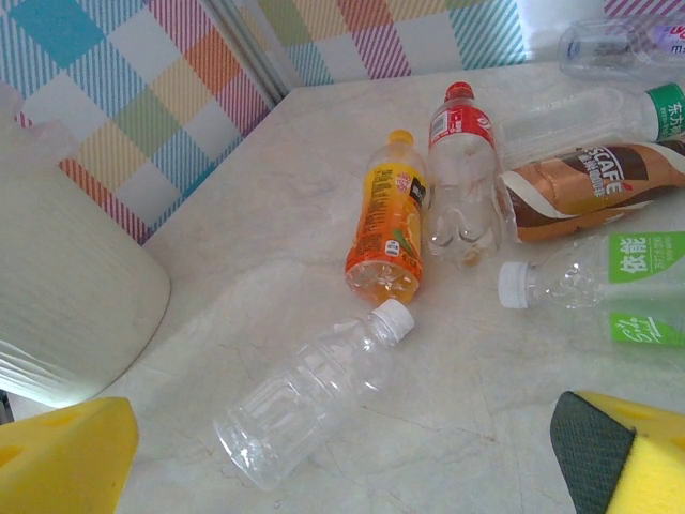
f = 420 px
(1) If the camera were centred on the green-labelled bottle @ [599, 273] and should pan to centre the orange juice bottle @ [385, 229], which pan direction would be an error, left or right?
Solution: Right.
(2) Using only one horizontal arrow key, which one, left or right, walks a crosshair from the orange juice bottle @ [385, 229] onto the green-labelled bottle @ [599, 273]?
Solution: Right.
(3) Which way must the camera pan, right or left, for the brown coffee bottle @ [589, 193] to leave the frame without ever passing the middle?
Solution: Left.
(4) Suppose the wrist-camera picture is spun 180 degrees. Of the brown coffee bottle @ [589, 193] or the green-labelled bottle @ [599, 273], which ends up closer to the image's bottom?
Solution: The brown coffee bottle.
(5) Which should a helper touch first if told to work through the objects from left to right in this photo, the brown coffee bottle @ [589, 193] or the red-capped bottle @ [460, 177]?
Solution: The red-capped bottle.
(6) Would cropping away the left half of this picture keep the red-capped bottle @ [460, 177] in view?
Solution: Yes.
